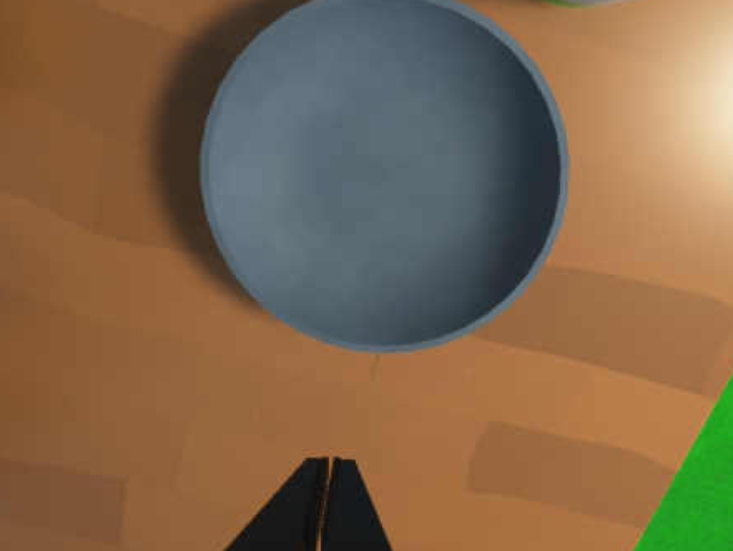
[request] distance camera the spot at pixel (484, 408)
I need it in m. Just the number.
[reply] 0.269
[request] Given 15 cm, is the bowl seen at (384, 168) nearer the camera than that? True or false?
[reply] False.
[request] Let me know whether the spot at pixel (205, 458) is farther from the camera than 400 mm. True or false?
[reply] False.
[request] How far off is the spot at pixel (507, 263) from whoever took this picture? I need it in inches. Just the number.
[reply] 8.9
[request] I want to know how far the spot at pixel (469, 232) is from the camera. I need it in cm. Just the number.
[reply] 23.5
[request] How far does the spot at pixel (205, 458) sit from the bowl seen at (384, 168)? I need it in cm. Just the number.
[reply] 15.7
